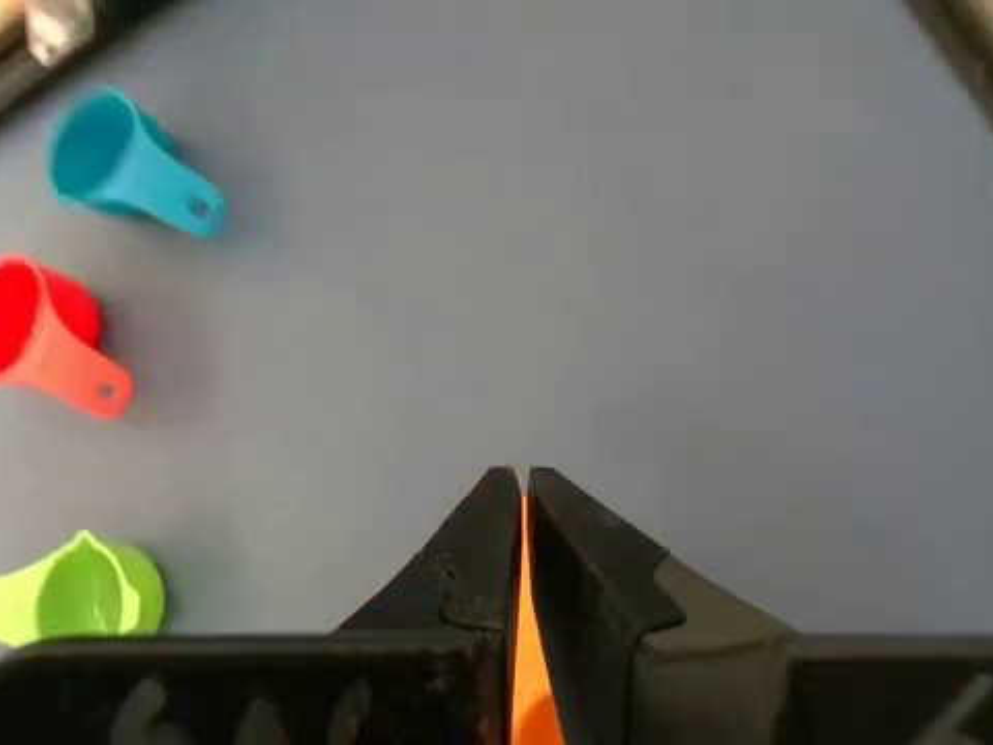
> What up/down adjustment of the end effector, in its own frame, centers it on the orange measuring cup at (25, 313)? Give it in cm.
Down 3.9cm
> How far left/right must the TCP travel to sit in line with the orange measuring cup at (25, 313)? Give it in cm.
Left 26.2cm
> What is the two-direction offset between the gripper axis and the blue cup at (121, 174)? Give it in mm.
Left 200mm and up 36mm
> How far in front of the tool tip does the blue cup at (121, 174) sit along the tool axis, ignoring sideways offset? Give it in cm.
28.8cm
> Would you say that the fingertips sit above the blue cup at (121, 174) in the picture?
No
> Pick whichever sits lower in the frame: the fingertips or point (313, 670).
Point (313, 670)
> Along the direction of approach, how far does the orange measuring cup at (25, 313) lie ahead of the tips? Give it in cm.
27.6cm
